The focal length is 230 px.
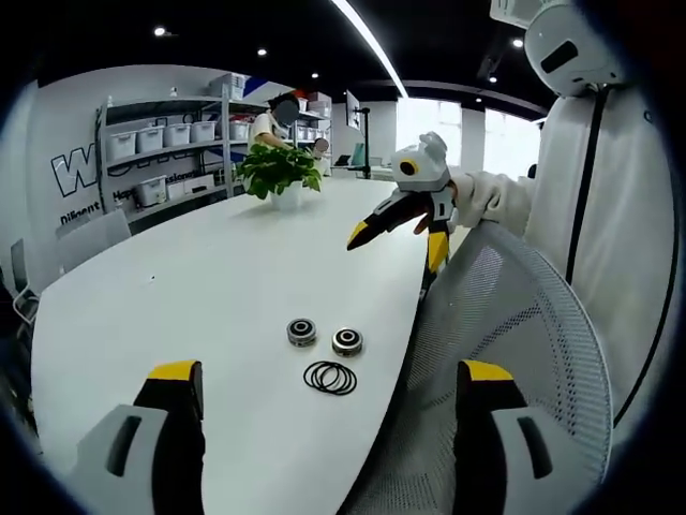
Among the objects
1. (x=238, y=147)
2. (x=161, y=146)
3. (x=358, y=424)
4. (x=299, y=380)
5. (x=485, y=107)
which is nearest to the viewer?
(x=358, y=424)

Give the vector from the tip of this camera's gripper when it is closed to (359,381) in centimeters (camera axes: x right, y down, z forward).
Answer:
(2.4, 8.9, 13.5)

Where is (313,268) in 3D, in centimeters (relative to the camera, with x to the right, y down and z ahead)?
(-5.3, 1.6, 50.2)

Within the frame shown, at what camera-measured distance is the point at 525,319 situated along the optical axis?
15.5 cm

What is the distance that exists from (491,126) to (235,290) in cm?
632.2

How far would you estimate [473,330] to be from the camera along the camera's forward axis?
0.754ft

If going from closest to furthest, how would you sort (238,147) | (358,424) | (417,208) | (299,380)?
(358,424) → (299,380) → (417,208) → (238,147)

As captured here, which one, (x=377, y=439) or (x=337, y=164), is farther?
(x=337, y=164)

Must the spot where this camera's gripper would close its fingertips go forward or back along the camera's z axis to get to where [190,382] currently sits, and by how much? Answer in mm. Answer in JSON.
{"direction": "back", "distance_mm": 43}

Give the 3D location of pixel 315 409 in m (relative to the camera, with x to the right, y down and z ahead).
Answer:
(-0.024, 0.166, 0.215)

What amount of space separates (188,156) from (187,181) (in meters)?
0.550

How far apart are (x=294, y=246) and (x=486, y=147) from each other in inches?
233.34

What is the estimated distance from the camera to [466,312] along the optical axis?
0.264 m

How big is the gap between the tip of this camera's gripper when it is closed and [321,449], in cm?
14.3

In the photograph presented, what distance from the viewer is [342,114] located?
513.2 cm

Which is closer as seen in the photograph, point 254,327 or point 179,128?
point 254,327

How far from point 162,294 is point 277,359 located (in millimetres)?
330

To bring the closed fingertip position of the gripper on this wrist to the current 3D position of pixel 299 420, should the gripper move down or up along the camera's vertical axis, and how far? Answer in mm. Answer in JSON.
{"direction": "down", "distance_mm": 114}

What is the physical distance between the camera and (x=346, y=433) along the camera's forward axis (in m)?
0.187

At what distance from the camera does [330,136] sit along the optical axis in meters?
4.668

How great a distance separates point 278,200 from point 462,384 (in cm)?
96.9

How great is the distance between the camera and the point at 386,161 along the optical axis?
526.4 cm

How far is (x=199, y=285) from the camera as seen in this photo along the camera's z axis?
1.400 feet

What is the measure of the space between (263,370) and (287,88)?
15.383 ft

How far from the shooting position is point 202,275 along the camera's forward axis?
0.467 m

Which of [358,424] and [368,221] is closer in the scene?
[358,424]

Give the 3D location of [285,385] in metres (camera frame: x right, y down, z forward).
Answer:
(-0.063, 0.151, 0.241)
